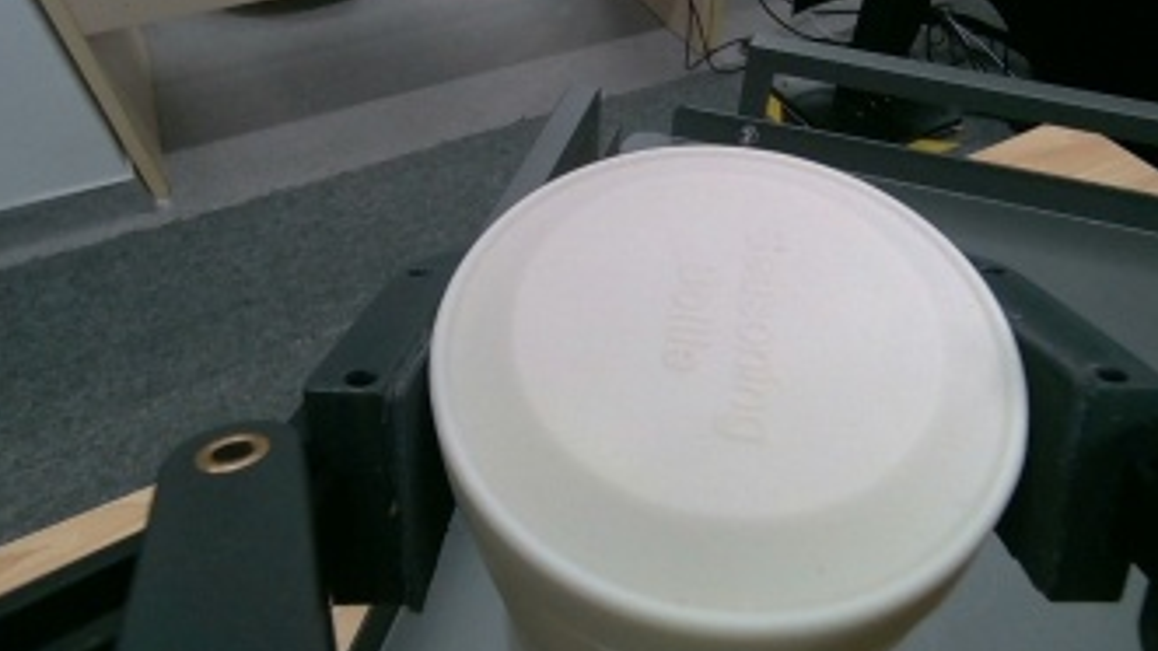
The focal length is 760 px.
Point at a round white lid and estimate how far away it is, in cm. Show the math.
Pixel: (732, 390)
Opposite edges: (432, 409), (1026, 409)
Size in pixels = 1026 - 432 = 594 px
Physical size ≈ 5.4 cm
Depth = focal length * physical size / size in pixels = 760 * 5.4 / 594 = 6.9 cm
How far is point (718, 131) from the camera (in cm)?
35.4
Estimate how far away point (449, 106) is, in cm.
168.1
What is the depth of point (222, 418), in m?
1.129
